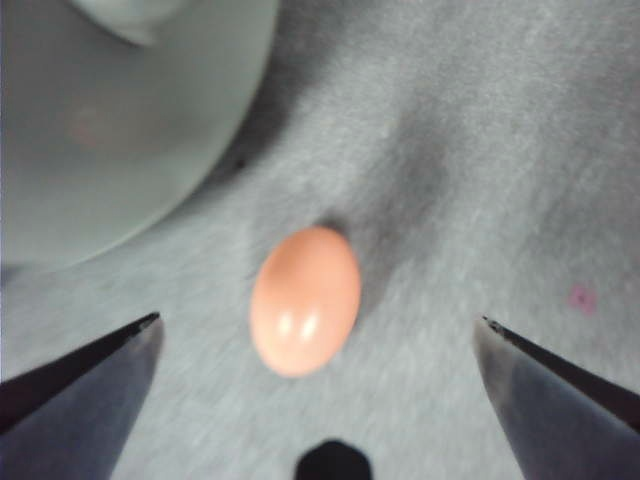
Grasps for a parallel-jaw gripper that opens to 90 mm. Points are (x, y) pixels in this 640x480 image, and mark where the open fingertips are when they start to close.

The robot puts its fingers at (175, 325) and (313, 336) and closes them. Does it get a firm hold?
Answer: No

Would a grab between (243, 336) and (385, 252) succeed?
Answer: Yes

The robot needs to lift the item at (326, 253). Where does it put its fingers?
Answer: [[242, 292], [387, 302]]

